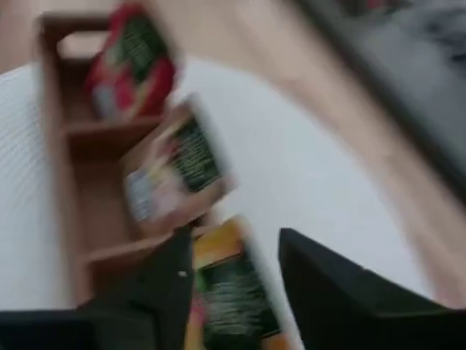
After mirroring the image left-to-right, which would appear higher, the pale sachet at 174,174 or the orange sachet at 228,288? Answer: the pale sachet
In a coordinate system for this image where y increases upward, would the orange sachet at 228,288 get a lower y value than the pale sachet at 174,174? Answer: yes
